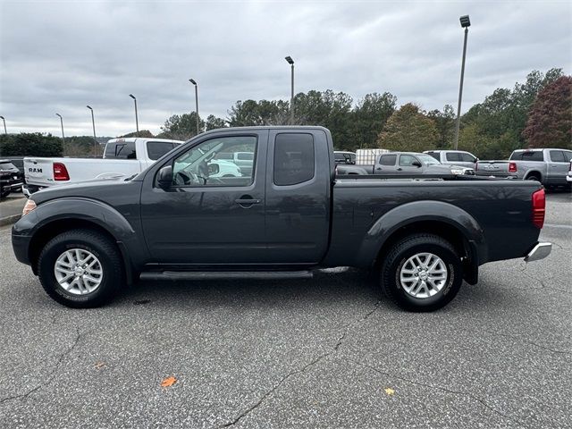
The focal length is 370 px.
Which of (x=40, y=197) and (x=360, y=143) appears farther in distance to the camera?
(x=360, y=143)

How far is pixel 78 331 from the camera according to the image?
341 centimetres

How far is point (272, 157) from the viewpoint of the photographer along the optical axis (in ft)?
12.4

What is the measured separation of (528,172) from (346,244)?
44.8 feet

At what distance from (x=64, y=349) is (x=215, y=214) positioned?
170 cm

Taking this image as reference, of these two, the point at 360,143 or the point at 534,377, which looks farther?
the point at 360,143

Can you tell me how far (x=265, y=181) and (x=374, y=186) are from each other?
1.08 m

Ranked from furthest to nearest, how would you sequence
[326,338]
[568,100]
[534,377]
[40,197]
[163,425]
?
1. [568,100]
2. [40,197]
3. [326,338]
4. [534,377]
5. [163,425]

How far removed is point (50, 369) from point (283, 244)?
217cm

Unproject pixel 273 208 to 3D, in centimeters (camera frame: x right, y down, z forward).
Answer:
(-12, -6, 369)

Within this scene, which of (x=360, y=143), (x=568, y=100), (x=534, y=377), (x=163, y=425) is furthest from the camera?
(x=360, y=143)

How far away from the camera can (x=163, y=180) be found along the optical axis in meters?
3.65

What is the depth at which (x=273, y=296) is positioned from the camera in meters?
4.21

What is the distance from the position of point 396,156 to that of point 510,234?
514 inches

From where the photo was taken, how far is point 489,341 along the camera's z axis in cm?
322

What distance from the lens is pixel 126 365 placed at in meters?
2.85

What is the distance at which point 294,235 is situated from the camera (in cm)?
375

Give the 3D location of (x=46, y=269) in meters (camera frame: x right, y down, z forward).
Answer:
(-2.43, 0.56, 3.81)

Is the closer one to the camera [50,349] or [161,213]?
[50,349]

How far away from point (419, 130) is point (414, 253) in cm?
4184

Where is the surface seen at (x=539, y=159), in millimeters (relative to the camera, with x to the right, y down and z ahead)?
(9763, -2118, 14445)

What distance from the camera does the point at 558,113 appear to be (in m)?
42.0

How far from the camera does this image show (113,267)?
378 centimetres
